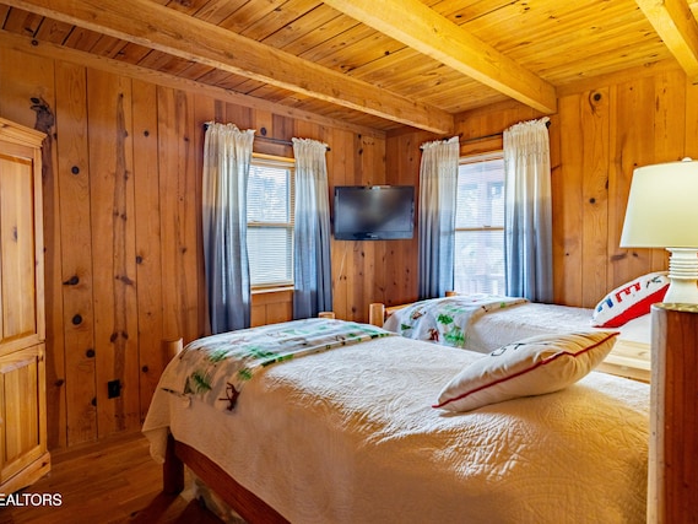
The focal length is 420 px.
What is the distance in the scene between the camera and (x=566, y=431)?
1.05 metres

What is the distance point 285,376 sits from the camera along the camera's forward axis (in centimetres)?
161

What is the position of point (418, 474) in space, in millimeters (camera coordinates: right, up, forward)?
(177, -538, 1067)

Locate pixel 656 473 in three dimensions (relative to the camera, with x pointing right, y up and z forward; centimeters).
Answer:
(49, -34, 68)

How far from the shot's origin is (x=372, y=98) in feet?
10.8

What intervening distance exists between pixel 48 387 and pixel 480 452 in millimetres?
2625

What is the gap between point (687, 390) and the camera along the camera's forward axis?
632mm

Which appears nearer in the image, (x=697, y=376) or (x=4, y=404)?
(x=697, y=376)

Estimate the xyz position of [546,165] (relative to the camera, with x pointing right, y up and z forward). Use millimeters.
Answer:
(1554, 764, 3328)

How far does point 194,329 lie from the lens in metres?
3.15

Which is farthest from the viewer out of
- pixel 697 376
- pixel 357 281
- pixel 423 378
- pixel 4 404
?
pixel 357 281

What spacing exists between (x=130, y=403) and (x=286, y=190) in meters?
2.07

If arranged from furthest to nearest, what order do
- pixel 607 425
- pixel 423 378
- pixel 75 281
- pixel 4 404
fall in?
pixel 75 281
pixel 4 404
pixel 423 378
pixel 607 425

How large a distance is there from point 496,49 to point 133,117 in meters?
2.44

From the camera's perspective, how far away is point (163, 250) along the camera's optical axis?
2998mm

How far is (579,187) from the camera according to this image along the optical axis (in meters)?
3.27

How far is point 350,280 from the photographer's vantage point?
4321 millimetres

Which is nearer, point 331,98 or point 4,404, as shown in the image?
point 4,404

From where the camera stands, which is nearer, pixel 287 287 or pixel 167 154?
pixel 167 154

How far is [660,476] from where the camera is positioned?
67 centimetres

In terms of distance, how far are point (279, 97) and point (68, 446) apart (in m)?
2.88

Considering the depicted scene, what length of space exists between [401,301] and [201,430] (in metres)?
2.94

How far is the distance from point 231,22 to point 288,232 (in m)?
1.82
